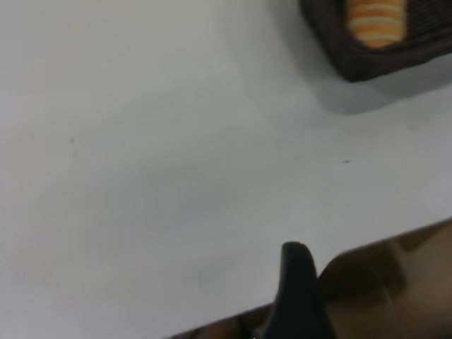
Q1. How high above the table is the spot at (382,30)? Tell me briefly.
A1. Its height is 5.5 centimetres.

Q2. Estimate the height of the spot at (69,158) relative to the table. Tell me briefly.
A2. Its height is 0.0 centimetres.

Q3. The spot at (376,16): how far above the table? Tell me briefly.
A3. It's 5.7 centimetres up.

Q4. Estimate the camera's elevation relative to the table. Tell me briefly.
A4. The camera is at 43.0 centimetres.

